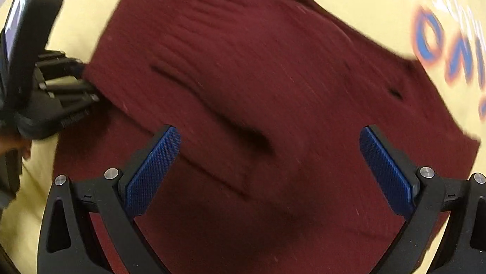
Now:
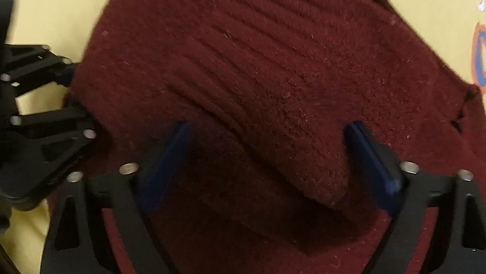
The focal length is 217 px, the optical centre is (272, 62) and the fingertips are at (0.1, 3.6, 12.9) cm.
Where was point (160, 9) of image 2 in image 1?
[143, 20]
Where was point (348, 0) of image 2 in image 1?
out of view
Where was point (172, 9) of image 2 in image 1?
[151, 18]
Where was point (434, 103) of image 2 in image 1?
[363, 74]
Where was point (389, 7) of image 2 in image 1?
[311, 4]
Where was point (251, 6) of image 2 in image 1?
[202, 10]
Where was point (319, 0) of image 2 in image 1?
[246, 2]
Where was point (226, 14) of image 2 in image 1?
[186, 17]
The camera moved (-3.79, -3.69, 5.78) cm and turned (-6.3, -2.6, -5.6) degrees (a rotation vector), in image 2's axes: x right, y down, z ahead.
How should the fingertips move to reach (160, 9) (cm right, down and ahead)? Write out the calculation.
Same point in image 1: (143, 20)
Lens distortion: too large to triangulate
Depth by eye ≈ 13.4 cm
Right of the camera ≈ -7.8 cm
Down from the camera ≈ -3.7 cm
From the fingertips = (right, down, depth) - fingertips = (-7.8, -3.7, 13.4) - (0.1, 3.6, 12.9) = (-7.9, -7.3, 0.5) cm
Between the fingers? no
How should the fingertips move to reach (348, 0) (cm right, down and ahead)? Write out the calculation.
Same point in image 1: out of view, so can't triangulate
Depth by eye ≈ 13.9 cm
Right of the camera ≈ 5.3 cm
Down from the camera ≈ -4.3 cm
From the fingertips = (right, down, depth) - fingertips = (5.3, -4.3, 13.9) - (0.1, 3.6, 12.9) = (5.2, -7.9, 1.0) cm
Between the fingers? no
